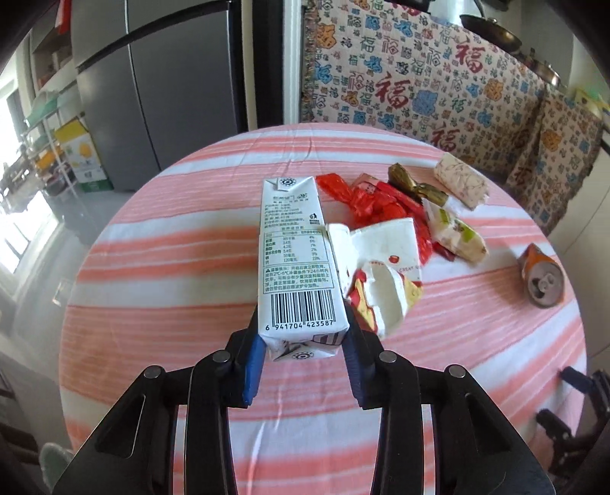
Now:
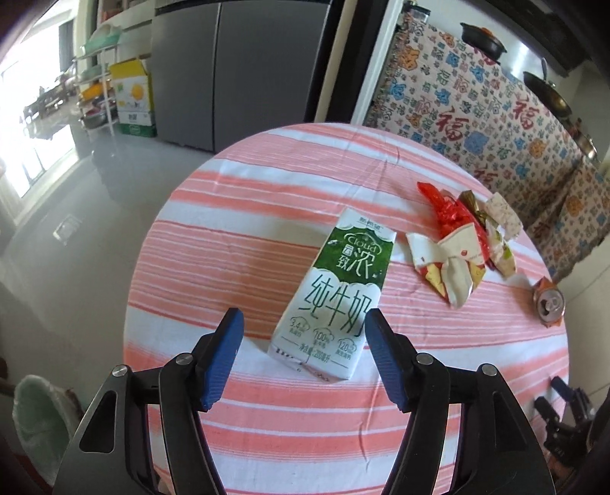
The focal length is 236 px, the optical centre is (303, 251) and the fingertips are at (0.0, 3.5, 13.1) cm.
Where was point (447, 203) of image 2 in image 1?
[359, 194]
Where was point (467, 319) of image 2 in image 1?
[408, 351]
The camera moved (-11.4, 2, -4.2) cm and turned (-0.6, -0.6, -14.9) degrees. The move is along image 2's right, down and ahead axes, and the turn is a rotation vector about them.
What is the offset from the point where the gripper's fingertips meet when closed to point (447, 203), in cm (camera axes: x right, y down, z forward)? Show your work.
In image 1: (359, 194)
Lens distortion: too large to triangulate
Depth by eye ≈ 24.5 cm
Right of the camera ≈ 17.6 cm
Down from the camera ≈ -5.8 cm
Offset = (right, down, depth) − fingertips = (17.6, -5.8, 24.5) − (0.0, 3.5, 13.1) = (17.6, -9.3, 11.4) cm
Is that point where the fingertips would close? no
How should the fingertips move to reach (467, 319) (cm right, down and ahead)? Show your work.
In image 1: (408, 351)
Lens distortion: too large to triangulate
Depth by eye ≈ 19.1 cm
Right of the camera ≈ 16.8 cm
Down from the camera ≈ 7.0 cm
Offset = (right, down, depth) − fingertips = (16.8, 7.0, 19.1) − (0.0, 3.5, 13.1) = (16.8, 3.5, 6.0) cm
Is that point where the fingertips would close? no
